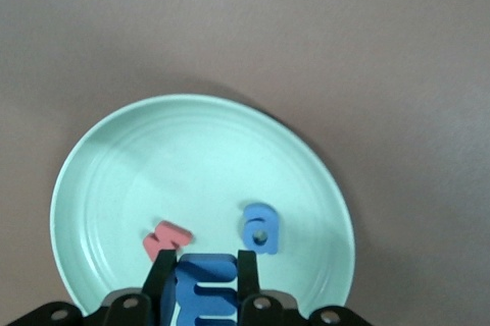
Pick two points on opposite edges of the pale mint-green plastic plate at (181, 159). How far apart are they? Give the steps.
Real size ~ 19.0 cm
Opposite edges: (52, 203), (345, 206)
Size in the image = sqrt((345 - 52)**2 + (206 - 203)**2) = 293 px
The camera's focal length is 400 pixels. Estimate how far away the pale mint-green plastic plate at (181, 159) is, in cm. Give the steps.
Depth = focal length * real size / size in the image = 400 * 19.0 / 293 = 25.9 cm
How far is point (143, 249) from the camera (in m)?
0.286
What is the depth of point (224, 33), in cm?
24.7
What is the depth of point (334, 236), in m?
0.246
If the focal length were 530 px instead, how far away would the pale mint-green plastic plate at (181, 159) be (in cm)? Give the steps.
Depth = focal length * real size / size in the image = 530 * 19.0 / 293 = 34.4 cm
